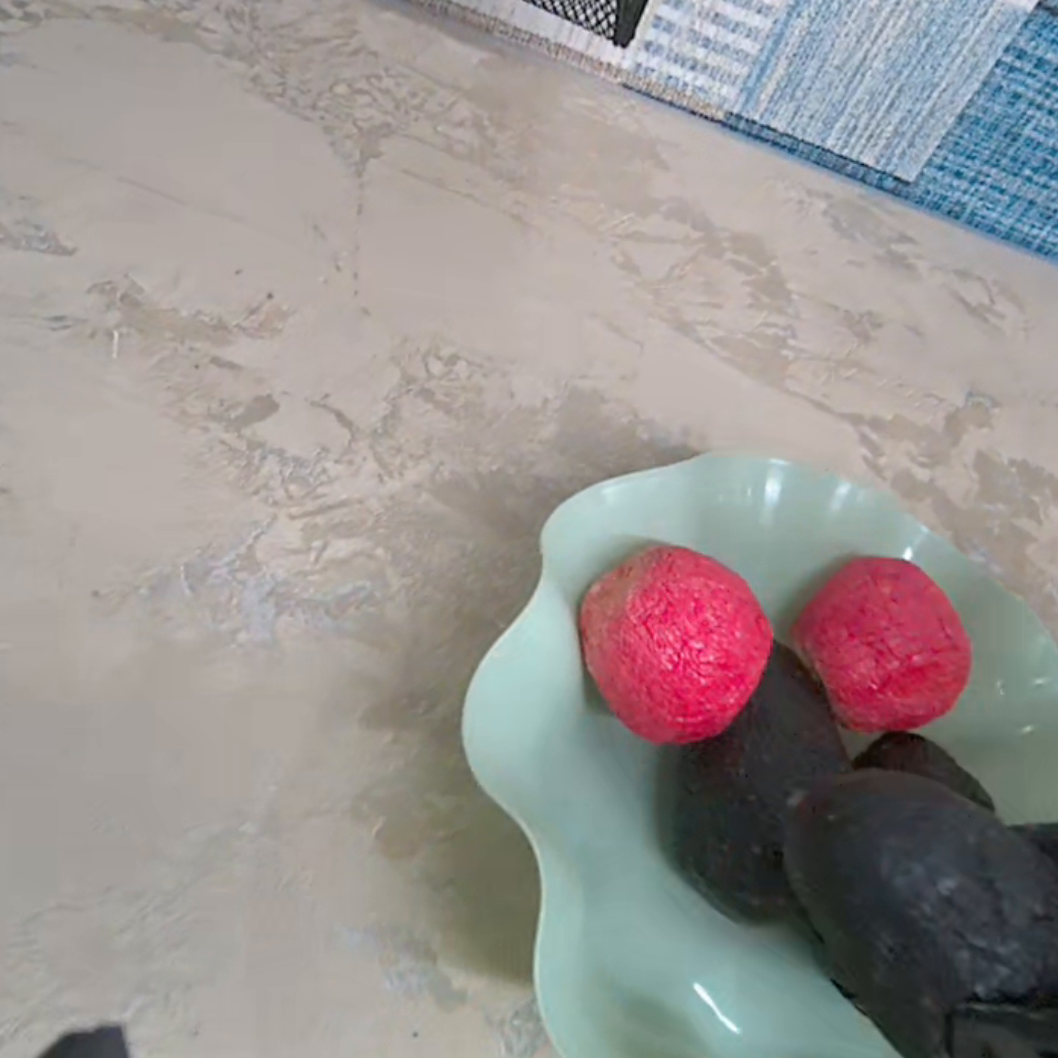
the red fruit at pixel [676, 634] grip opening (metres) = 0.05
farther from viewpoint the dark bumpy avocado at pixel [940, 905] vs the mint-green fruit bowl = mint-green fruit bowl
